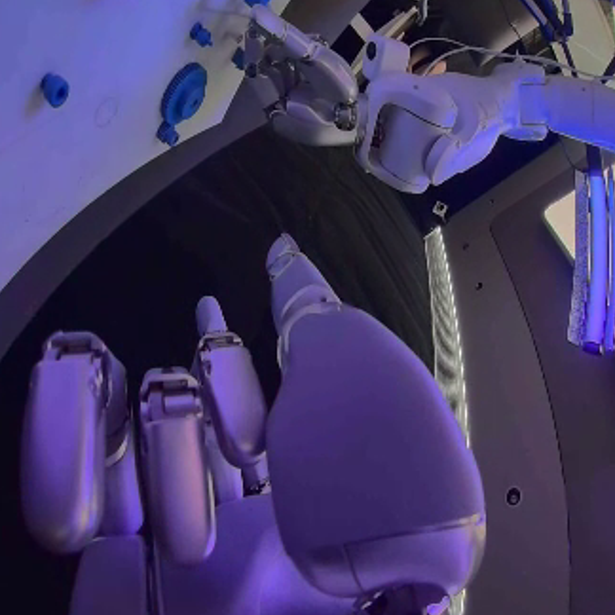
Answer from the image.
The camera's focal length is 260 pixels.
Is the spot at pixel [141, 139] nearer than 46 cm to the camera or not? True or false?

true

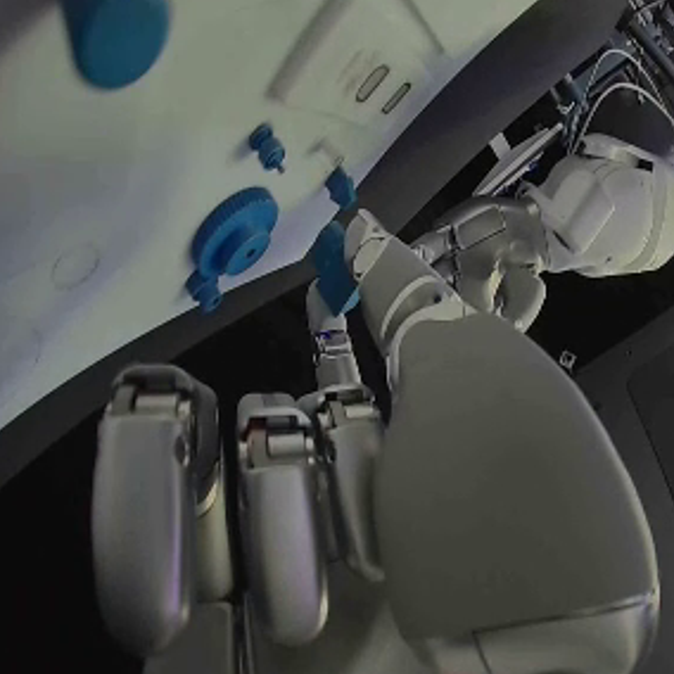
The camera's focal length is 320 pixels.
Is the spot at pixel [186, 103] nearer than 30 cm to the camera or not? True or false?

true

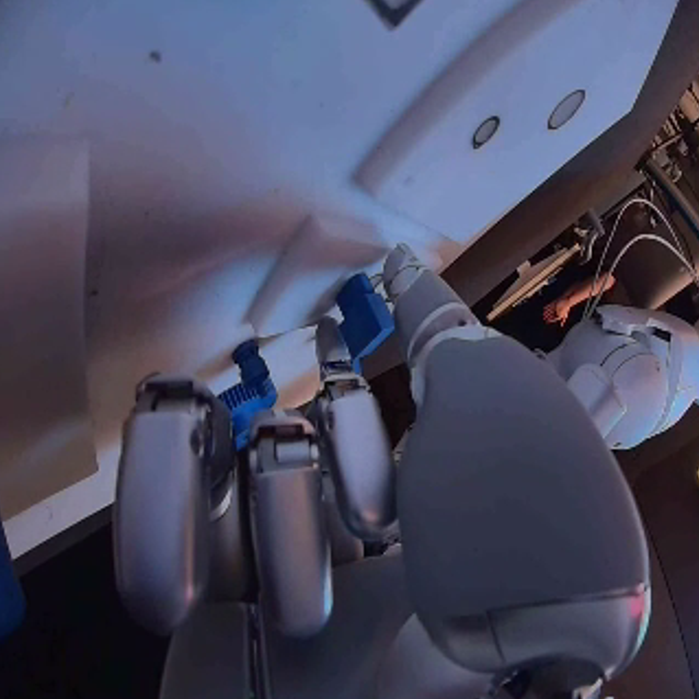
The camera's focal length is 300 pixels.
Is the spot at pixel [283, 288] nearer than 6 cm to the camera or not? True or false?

false

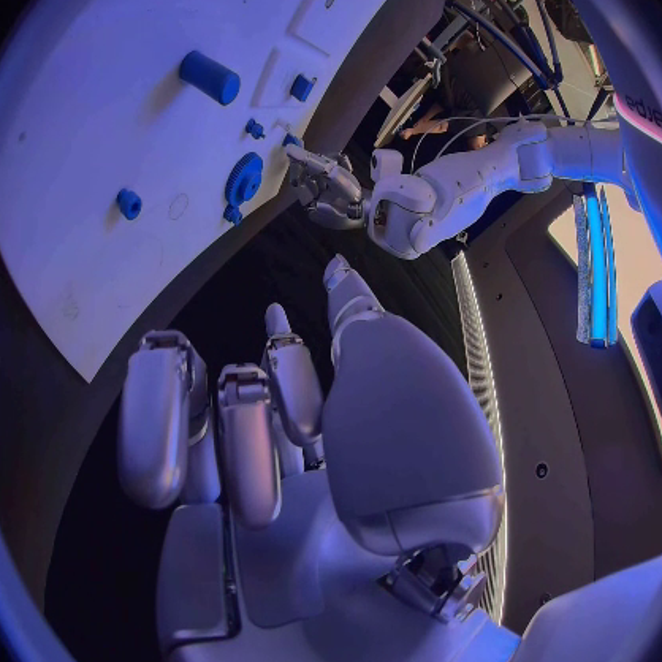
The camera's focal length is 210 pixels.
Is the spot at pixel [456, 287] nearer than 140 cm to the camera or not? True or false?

false

